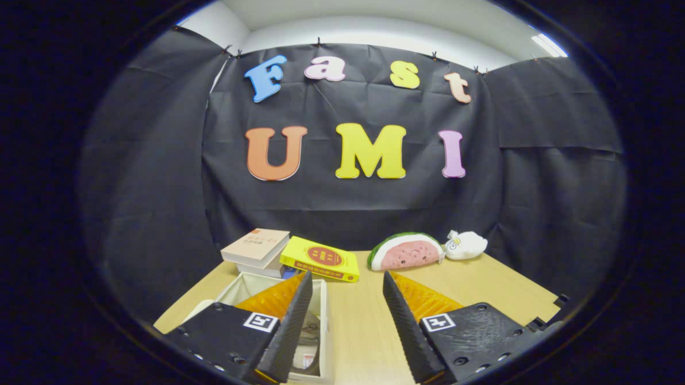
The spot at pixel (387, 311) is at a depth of 14.8 in.
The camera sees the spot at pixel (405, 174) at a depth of 36.3 in.
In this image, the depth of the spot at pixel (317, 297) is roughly 12.4 in.
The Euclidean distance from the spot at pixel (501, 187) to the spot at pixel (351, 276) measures 45.1 in.
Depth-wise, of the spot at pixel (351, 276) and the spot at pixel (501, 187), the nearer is the spot at pixel (351, 276).
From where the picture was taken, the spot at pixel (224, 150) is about 35.1 in away.
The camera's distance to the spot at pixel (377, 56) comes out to 35.5 in.
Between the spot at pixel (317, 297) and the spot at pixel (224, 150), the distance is 39.5 in.
